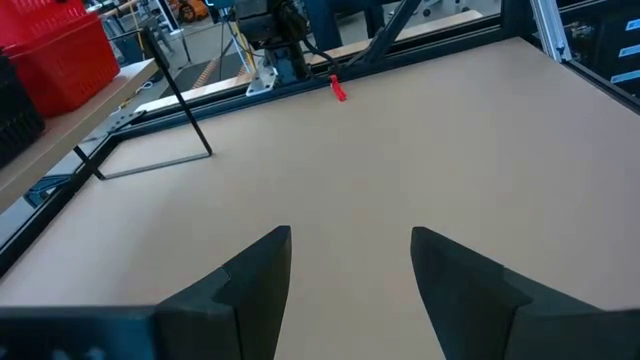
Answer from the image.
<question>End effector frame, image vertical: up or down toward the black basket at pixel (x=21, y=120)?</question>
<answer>Up</answer>
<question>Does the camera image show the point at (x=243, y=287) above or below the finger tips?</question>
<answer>Below</answer>
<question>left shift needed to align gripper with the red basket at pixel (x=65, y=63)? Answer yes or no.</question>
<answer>Yes</answer>
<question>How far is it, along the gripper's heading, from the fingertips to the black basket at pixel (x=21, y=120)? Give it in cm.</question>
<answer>16.3cm</answer>
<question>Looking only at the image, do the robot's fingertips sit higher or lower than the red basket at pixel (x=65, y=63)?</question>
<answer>Lower</answer>
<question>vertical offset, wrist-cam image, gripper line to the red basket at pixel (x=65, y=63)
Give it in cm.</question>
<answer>Up 5.8cm</answer>
